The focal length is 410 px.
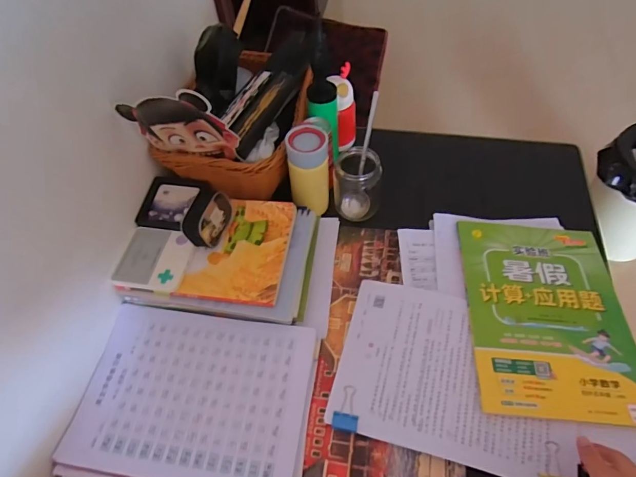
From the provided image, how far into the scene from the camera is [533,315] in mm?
554

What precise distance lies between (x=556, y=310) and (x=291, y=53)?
23.66 inches

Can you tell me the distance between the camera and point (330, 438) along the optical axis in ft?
1.674

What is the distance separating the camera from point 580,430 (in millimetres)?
481

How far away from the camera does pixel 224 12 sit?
0.796m

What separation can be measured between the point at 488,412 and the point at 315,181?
396mm

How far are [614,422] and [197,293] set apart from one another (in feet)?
1.766

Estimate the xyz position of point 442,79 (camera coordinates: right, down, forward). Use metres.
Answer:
(0.489, -0.626, 1.596)

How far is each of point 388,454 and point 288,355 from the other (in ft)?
0.570

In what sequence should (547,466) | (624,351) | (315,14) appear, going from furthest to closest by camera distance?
(315,14)
(624,351)
(547,466)

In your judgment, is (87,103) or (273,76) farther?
(273,76)

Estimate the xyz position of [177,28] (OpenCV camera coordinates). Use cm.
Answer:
(-22.8, -34.0, 65.7)

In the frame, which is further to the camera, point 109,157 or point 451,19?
point 451,19

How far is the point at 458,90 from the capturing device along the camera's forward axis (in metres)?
1.559

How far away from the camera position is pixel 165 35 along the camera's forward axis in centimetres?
63.1

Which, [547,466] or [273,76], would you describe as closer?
[547,466]

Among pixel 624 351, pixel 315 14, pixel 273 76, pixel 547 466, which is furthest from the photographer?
pixel 315 14

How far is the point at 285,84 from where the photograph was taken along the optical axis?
0.670 meters

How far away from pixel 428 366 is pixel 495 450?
0.382 ft

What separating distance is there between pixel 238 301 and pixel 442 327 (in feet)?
0.930

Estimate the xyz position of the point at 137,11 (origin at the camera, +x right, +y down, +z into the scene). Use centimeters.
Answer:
(-25.1, -31.7, 56.5)

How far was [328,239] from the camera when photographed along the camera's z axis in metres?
0.651

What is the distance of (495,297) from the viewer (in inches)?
22.41
